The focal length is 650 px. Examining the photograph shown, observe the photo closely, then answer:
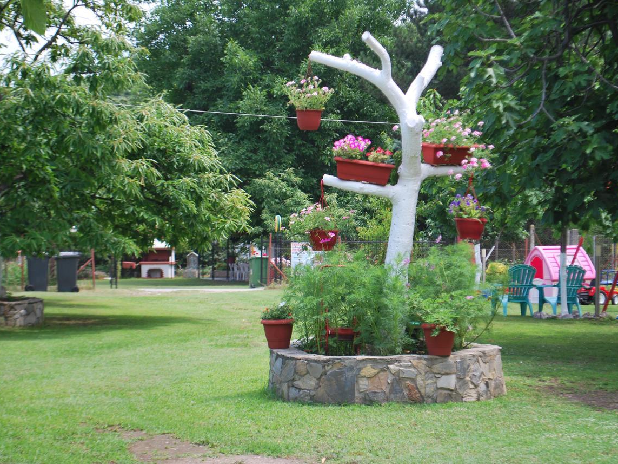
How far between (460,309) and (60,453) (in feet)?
12.2

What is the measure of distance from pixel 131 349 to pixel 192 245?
5187 mm

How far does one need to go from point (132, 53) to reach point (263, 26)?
17362 millimetres

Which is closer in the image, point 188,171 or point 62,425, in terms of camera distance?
point 62,425

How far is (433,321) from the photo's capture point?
611cm

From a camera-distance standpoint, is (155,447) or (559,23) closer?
(155,447)

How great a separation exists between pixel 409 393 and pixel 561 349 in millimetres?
4849

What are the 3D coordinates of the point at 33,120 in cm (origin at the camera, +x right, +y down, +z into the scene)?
(-492, -199, 1166)

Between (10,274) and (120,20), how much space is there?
44.6 feet

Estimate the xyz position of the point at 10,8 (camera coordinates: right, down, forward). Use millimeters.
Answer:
(-6169, -4598, 13509)

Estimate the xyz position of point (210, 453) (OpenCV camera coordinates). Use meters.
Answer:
(-0.75, 1.68, 4.93)

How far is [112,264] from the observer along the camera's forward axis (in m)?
26.5

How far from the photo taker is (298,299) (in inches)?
261

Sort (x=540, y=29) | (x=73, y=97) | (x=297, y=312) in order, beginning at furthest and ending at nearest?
(x=73, y=97) > (x=540, y=29) > (x=297, y=312)

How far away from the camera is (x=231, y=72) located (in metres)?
28.6

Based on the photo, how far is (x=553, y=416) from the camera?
576 centimetres

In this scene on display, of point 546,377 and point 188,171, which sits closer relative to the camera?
point 546,377

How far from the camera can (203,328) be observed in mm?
13120

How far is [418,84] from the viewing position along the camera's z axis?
7.36 metres

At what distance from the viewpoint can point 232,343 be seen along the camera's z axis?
36.2 feet

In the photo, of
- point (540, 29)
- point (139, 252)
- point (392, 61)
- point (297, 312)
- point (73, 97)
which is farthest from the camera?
point (392, 61)

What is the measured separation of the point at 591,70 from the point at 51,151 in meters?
9.45

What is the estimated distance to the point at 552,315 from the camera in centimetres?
1498
